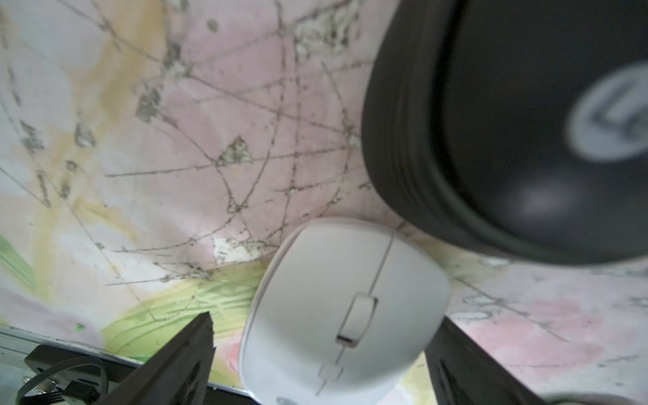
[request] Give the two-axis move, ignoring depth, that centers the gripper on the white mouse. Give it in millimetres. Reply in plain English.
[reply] 8 mm to the right and 35 mm up, then it's aligned.
